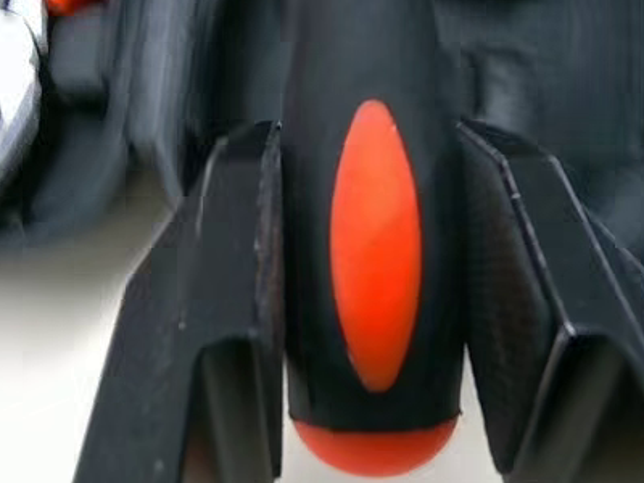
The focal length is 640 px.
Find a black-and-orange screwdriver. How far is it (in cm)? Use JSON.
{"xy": [372, 251], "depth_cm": 7.3}
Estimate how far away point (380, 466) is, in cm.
7.8
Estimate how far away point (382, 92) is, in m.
0.078
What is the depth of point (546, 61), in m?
0.160
